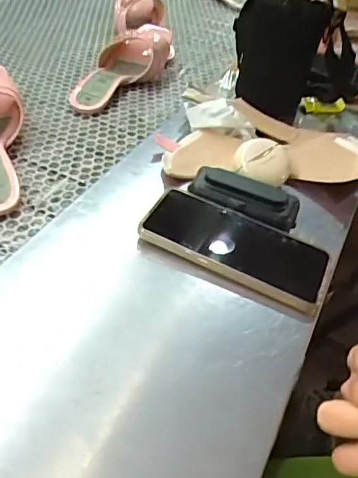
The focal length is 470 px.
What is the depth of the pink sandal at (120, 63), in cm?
67.9
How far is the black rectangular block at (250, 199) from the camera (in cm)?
46.4
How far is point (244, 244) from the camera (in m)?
0.411
